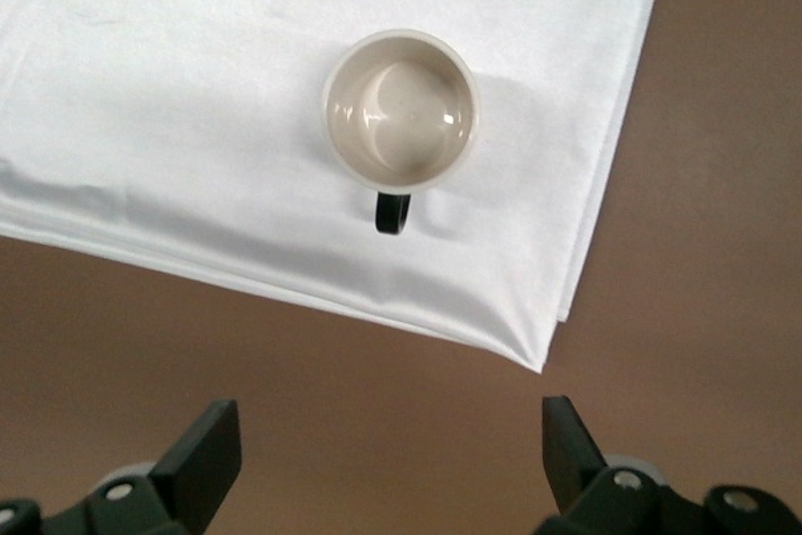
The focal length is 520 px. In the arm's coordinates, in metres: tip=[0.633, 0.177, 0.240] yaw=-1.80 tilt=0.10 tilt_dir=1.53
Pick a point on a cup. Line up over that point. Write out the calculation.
Cup: pixel (401, 96)
Spot straight below the gripper: (438, 255)
Gap right in the image: about -0.028 m
Gap up in the image: about 0.119 m
Image right, in the arm's axes = (cos(yaw), sin(yaw)) = (cos(-1.80), sin(-1.80)) = (-0.227, -0.974)
Image up, in the arm's axes = (-sin(yaw), cos(yaw)) = (0.974, -0.227)
Move = gap right * image right + gap up * image up = -0.028 * (-0.227, -0.974) + 0.119 * (0.974, -0.227) = (0.122, 0.000) m
New position = tip + move = (0.633, 0.177) + (0.122, 0.000) = (0.755, 0.177) m
Length of the move = sqrt(0.122^2 + 0.000^2) = 0.122 m
Lined up to begin with (within 0.02 m)? 0.122 >= 0.02, so no
